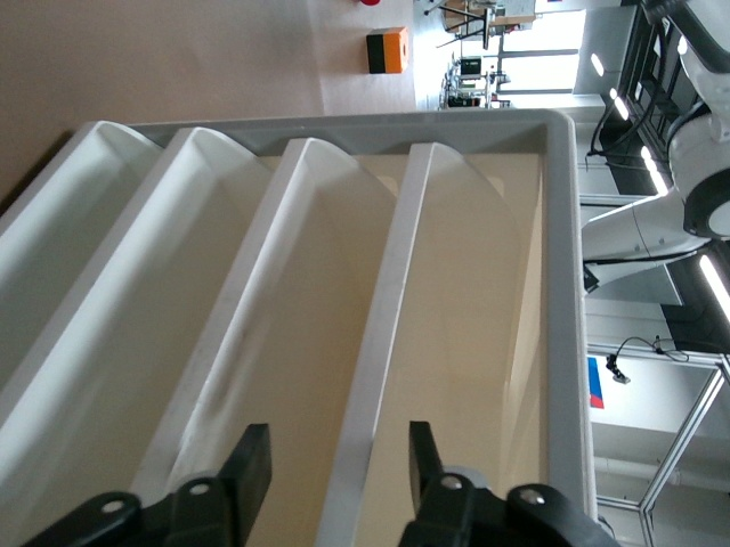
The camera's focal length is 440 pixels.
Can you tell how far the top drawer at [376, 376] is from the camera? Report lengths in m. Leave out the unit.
0.161
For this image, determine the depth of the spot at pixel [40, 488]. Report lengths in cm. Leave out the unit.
18.0
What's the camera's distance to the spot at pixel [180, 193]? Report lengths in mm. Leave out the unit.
242
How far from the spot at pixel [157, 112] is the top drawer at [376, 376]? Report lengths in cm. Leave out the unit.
29.2
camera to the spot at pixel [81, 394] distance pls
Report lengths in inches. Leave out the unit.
7.7
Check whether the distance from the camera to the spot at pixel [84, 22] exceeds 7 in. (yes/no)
yes
